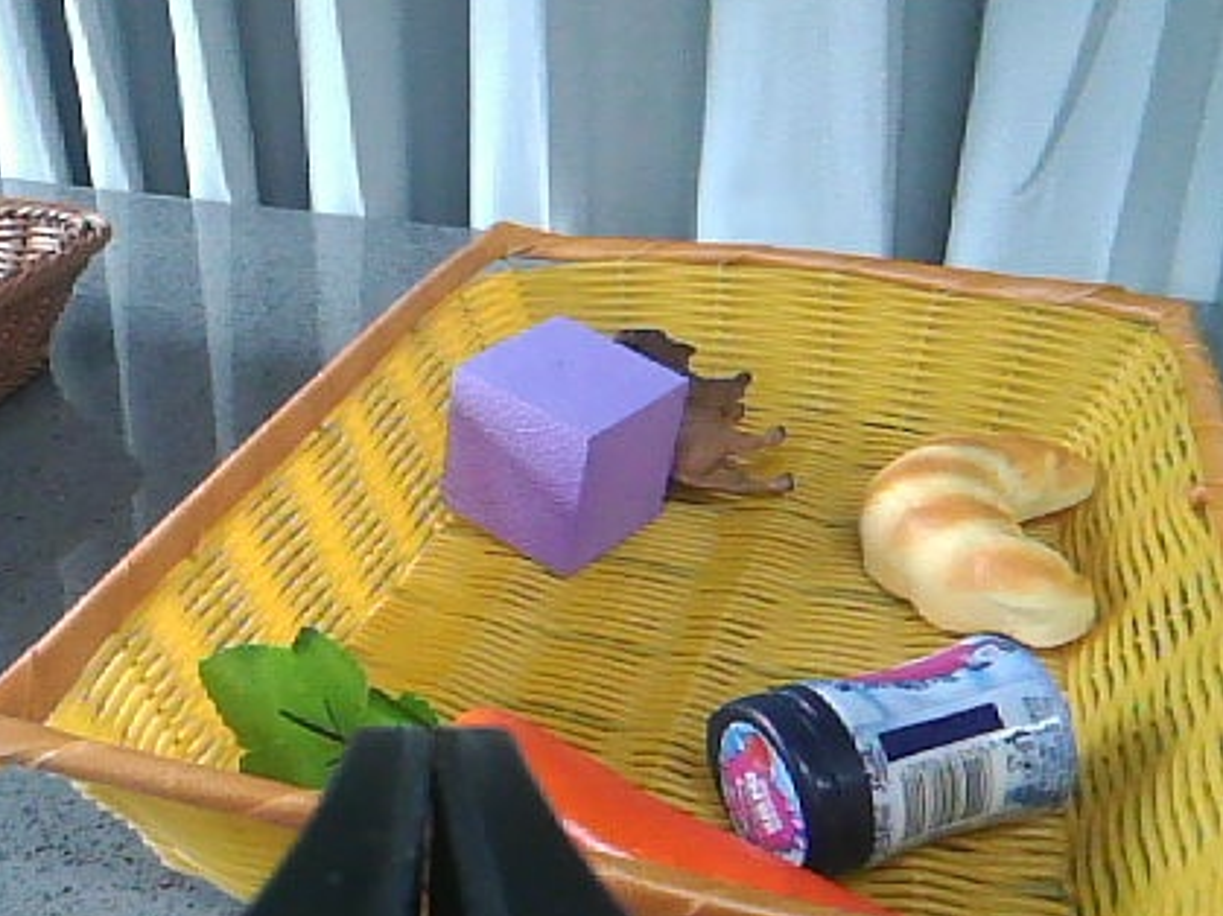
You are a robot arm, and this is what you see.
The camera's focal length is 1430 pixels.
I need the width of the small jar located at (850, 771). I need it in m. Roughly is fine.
0.04m
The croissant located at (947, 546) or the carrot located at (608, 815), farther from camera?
the croissant
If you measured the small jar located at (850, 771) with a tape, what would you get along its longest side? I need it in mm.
89mm
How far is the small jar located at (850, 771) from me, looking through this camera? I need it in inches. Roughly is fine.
14in
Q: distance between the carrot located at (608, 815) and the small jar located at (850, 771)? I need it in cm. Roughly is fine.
6cm
